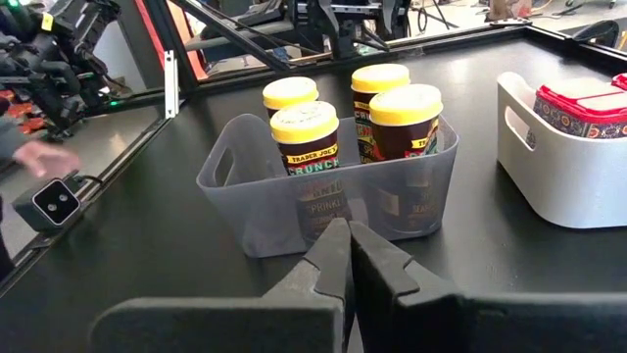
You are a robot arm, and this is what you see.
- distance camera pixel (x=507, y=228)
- around 10.0 in
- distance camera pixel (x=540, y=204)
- around 9.8 in
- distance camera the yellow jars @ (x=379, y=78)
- around 10.3 in
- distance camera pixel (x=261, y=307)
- around 1.3 in
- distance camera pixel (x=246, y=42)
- around 28.3 in
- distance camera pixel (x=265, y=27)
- around 44.1 in
